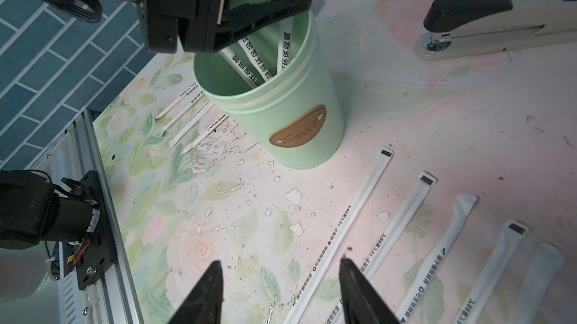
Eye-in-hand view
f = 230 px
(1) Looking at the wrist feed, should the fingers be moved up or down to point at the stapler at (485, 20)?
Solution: Up
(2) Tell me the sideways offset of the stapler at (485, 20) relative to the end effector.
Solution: Right: 206 mm
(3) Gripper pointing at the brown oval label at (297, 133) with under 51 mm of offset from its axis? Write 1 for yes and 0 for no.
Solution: 1
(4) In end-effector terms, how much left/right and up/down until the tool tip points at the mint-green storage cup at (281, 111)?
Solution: Right: 4 mm, up: 24 mm
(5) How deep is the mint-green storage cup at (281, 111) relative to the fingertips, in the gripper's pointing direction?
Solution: About 113 mm
